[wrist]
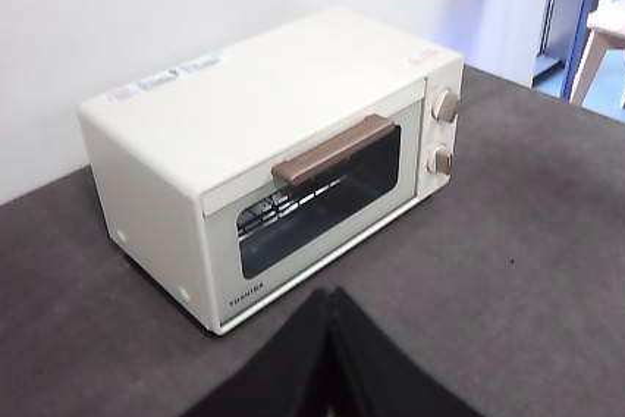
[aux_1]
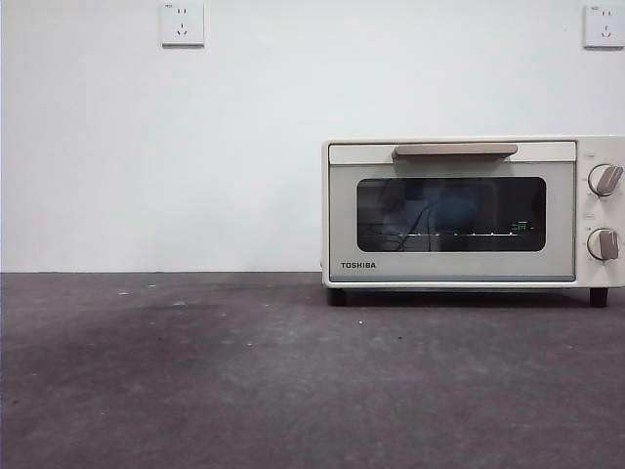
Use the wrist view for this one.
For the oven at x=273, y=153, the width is 26.2 centimeters.
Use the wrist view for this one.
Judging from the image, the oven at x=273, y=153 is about 40.8 centimeters long.
